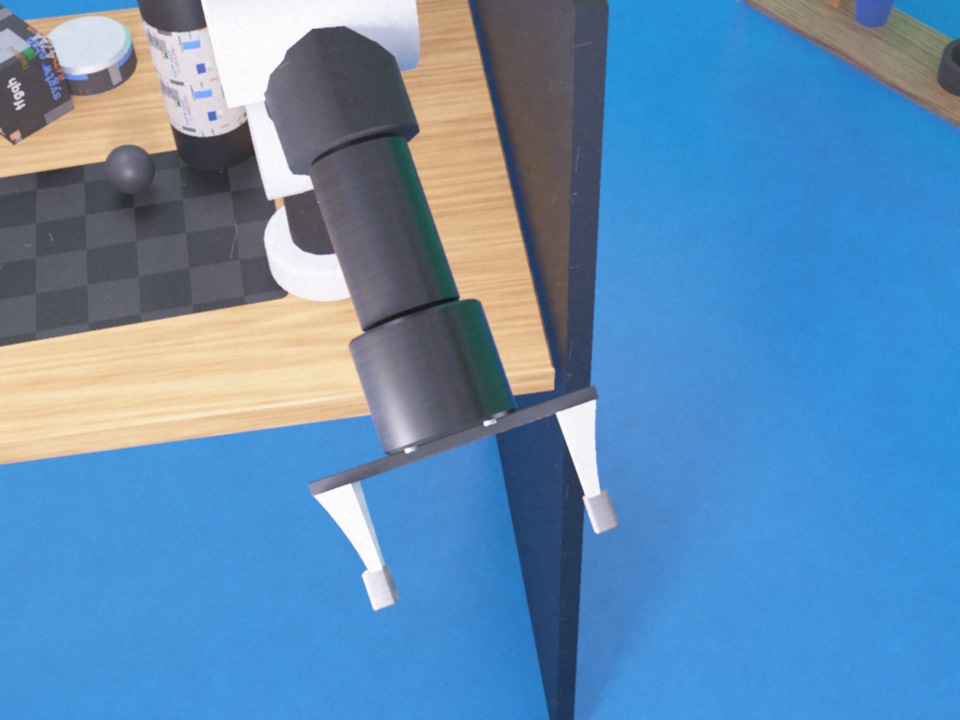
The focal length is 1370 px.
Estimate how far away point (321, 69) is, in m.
0.561
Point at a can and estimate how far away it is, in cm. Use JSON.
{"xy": [94, 55], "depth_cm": 127.7}
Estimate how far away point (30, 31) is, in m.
1.231
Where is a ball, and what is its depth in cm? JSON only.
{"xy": [129, 169], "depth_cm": 117.5}
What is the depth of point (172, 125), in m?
1.203
